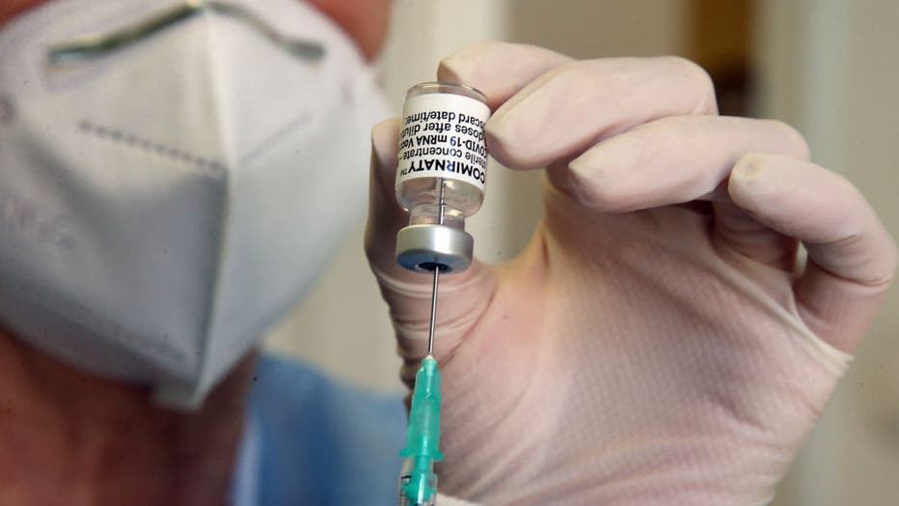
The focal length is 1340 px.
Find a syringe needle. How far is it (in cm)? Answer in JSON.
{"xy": [433, 314], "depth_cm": 26.0}
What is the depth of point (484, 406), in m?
0.31
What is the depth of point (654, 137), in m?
0.28
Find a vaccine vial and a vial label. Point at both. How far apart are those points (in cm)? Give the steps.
Vaccine vial: pixel (441, 175), depth ≈ 24.6 cm
Vial label: pixel (444, 139), depth ≈ 24.8 cm
Difference in the image plane ≈ 0.7 cm
Depth difference = 24.8 - 24.6 = 0.2 cm
Total distance = sqrt(difference in the image plane^2 + depth difference^2) = sqrt(0.7^2 + 0.2^2) = 0.7 cm
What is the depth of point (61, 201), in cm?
35.4
